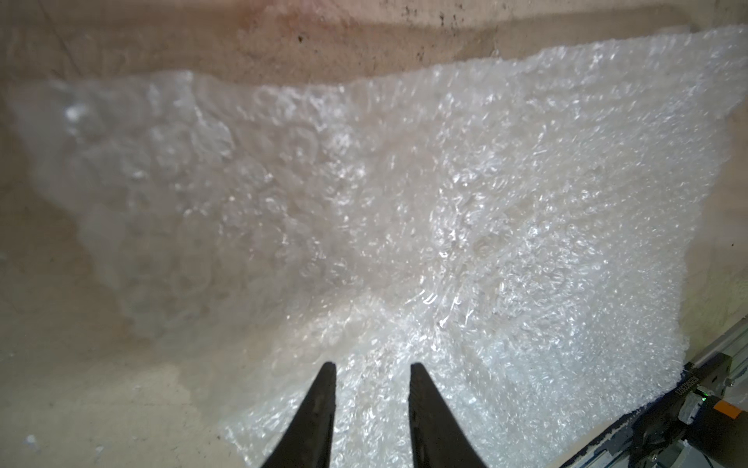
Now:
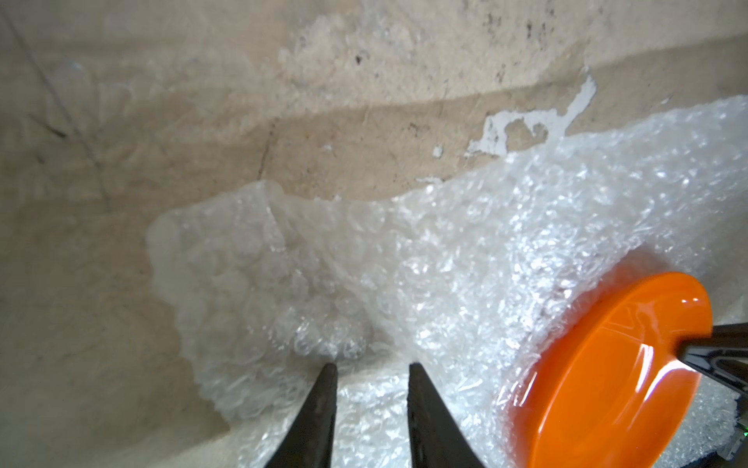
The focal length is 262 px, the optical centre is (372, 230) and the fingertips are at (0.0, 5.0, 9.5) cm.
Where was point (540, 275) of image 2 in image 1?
[459, 189]
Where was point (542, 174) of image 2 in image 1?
[461, 93]
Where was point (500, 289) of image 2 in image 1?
[430, 200]
